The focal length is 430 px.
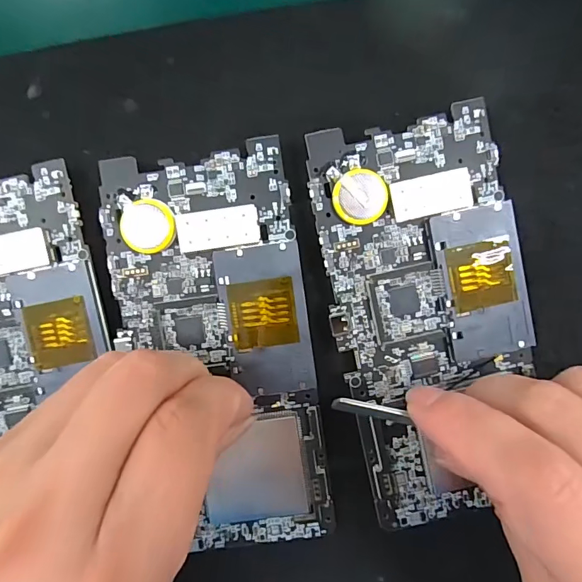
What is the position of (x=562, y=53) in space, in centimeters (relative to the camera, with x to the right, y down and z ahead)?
(10.6, -9.2, 16.6)

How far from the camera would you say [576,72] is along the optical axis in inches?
6.59

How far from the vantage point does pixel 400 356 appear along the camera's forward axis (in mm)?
167

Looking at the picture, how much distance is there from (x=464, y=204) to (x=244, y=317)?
93mm

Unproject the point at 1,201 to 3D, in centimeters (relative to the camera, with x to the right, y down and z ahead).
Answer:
(-11.2, -3.5, 16.5)

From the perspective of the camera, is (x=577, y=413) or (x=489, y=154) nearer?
(x=577, y=413)

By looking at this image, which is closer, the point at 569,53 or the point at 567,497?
the point at 567,497

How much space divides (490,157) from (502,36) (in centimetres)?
4.9

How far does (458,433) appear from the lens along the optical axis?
0.116 m

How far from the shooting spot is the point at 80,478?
103 millimetres

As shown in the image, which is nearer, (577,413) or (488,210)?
(577,413)

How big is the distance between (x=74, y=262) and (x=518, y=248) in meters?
0.169

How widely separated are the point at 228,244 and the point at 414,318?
0.077 metres

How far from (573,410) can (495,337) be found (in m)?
0.053

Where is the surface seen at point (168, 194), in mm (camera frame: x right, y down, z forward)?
(-46, -37, 162)

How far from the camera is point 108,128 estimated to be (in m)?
0.168

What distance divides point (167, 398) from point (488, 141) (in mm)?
146

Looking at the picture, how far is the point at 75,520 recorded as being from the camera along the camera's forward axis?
0.100 metres

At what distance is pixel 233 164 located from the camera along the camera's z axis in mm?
160

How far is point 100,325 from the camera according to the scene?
164 millimetres

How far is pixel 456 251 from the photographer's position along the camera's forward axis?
161 millimetres
